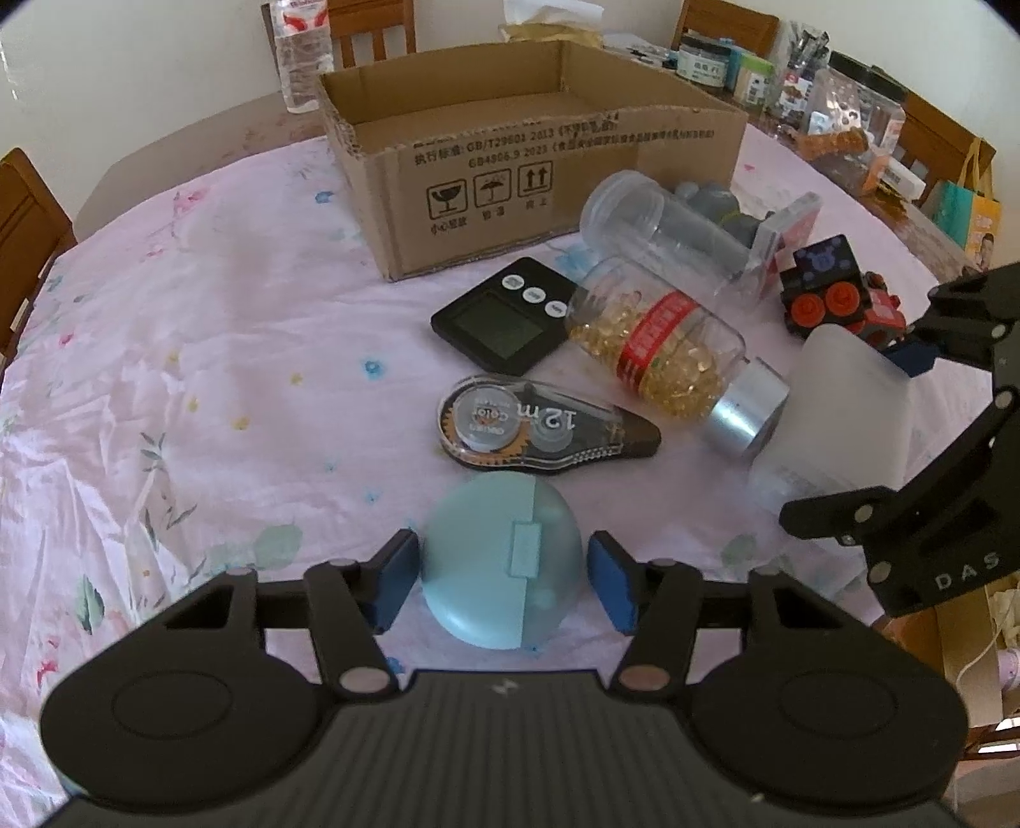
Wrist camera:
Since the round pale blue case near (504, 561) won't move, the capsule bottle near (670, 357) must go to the left in the image to meet it.
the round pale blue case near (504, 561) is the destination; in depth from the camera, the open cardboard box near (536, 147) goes closer
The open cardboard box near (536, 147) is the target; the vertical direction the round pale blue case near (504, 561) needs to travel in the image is up.
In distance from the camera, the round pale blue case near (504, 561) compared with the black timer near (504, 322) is closer.
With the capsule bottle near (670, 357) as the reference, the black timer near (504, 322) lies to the left in the picture.
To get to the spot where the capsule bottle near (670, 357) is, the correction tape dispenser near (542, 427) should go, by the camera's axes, 4.7 cm to the right, 2.6 cm up and 1.3 cm back.
